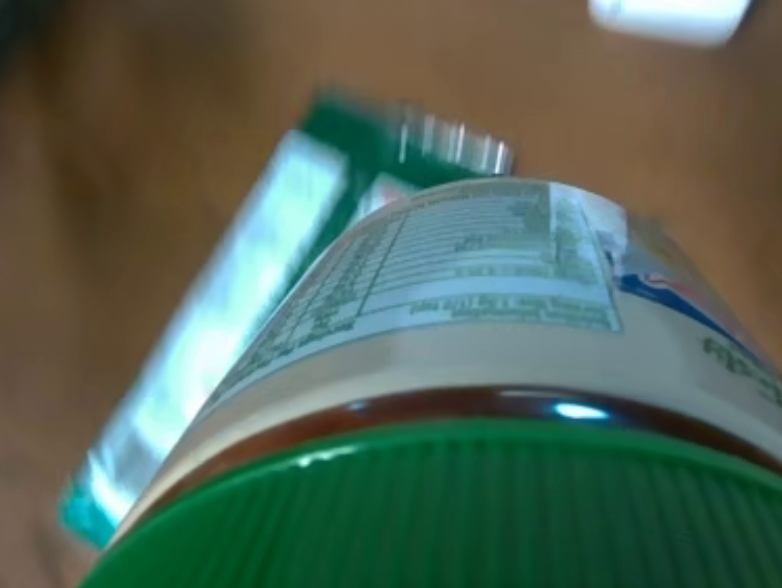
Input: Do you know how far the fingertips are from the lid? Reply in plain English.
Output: The lid is 4.9 cm away.
